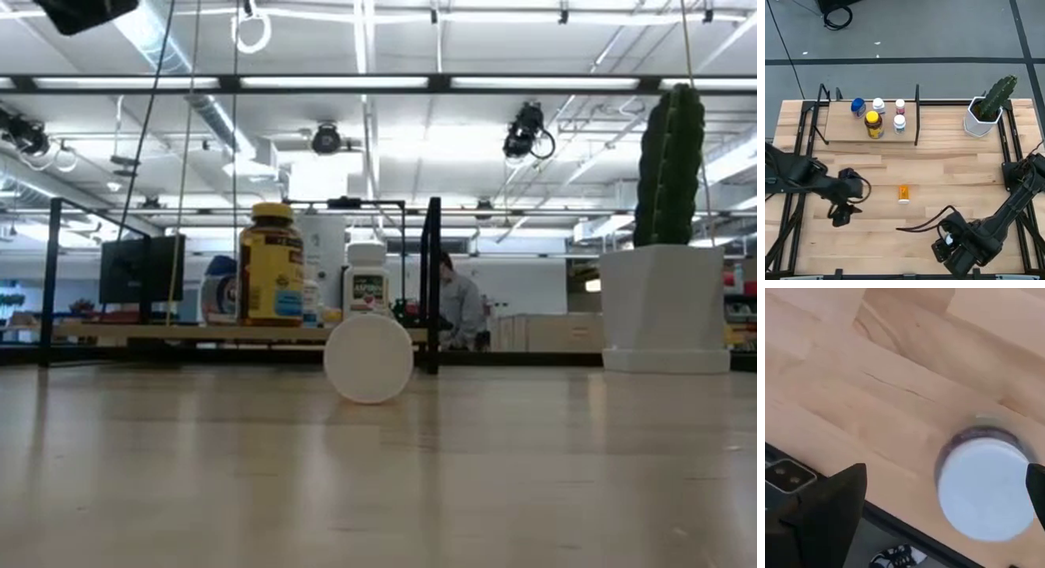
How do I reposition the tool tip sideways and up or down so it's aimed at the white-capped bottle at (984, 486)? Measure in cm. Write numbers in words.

Two centimetres to the right, one centimetre down

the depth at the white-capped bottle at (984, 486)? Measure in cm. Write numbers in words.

Twelve centimetres

